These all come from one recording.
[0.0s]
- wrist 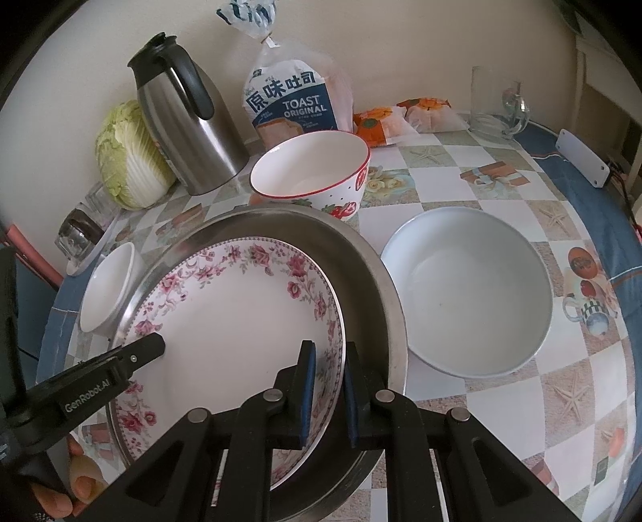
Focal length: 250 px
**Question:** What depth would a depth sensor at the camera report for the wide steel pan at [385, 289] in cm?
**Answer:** 12.3

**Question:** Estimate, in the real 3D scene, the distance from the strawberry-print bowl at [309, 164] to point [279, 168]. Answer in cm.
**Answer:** 3.5

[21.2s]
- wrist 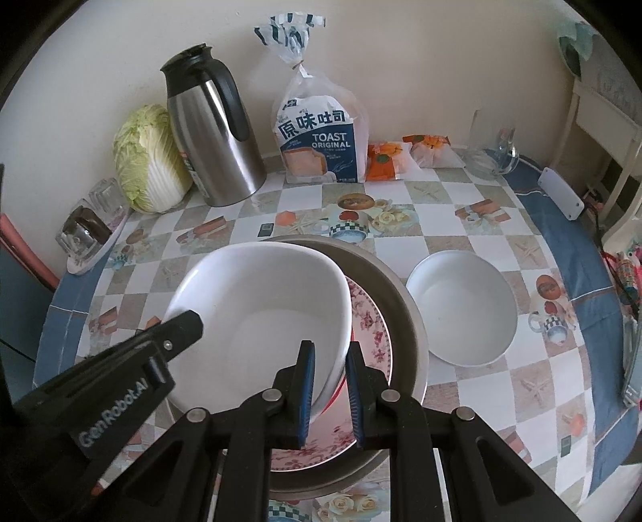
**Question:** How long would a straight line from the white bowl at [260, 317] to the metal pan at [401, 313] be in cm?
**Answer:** 10.8

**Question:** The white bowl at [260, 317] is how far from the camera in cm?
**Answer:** 17.3

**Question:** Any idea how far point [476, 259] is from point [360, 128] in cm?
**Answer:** 23.6

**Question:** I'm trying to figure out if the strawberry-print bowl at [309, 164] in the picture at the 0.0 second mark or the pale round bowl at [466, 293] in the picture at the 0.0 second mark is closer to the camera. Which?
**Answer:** pale round bowl

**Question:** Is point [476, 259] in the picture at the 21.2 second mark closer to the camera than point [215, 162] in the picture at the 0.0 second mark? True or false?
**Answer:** true

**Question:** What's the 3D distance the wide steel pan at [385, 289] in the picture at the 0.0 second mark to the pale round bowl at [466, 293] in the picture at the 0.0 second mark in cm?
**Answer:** 7.7

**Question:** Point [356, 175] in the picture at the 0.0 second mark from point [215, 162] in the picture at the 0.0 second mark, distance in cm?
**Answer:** 25.5

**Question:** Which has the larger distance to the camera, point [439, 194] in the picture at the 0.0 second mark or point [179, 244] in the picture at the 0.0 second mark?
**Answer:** point [439, 194] in the picture at the 0.0 second mark

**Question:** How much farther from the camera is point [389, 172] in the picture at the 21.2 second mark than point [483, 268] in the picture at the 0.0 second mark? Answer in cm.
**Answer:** 19.8

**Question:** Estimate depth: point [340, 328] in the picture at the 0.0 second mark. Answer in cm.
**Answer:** 11.6

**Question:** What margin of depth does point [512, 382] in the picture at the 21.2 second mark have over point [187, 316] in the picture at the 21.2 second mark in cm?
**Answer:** 6.5

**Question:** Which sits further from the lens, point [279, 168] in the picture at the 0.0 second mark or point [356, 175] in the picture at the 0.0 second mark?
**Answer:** point [279, 168] in the picture at the 0.0 second mark

